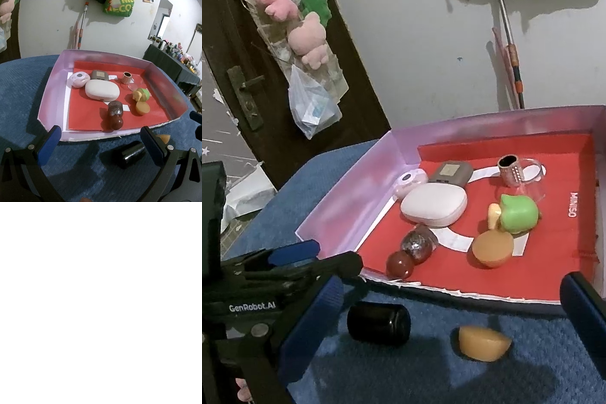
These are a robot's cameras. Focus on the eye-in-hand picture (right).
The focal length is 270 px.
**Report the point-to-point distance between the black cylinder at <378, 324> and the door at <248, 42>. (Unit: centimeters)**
107.4cm

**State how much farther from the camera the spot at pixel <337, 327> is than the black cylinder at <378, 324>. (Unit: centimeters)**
5.2cm

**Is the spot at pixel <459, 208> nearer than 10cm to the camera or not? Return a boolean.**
False

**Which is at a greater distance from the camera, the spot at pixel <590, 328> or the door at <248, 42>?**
The door at <248, 42>

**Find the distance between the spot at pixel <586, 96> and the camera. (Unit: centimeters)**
92.9cm

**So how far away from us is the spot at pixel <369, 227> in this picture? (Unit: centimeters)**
35.2cm

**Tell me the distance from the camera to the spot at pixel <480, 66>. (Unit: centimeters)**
109.0cm

